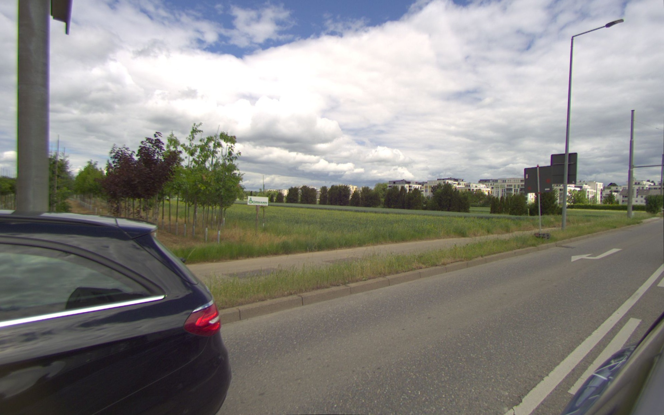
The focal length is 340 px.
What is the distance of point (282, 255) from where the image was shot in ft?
44.1

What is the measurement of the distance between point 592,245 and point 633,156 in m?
30.1

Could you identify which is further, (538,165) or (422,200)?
(422,200)

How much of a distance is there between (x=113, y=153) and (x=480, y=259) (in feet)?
68.3

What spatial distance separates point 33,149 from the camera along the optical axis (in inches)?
164

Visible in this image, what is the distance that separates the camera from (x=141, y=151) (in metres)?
14.5

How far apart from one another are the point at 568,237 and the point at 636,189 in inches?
1133

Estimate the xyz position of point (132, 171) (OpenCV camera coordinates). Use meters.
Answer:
(-8.31, -1.31, 14.64)

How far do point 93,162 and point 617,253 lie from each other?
5313 centimetres

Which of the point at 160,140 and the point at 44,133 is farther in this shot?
the point at 160,140

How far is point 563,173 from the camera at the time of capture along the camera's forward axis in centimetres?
1835

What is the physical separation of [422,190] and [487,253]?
6142cm

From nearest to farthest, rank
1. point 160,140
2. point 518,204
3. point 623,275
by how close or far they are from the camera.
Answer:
point 623,275, point 160,140, point 518,204

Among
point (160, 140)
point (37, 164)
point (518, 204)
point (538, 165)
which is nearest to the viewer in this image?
point (37, 164)

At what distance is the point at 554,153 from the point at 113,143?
81.7ft

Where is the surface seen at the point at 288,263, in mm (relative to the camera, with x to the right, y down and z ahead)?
(-1301, 1945, 11565)

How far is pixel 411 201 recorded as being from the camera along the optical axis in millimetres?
69832

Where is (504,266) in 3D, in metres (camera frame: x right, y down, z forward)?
(4.30, 1.47, 8.33)

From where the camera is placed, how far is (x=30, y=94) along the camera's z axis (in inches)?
162

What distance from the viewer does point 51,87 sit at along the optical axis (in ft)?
14.2

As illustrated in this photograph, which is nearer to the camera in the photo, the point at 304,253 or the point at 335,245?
the point at 304,253

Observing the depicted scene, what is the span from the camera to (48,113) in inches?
168

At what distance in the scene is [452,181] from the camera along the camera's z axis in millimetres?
63033
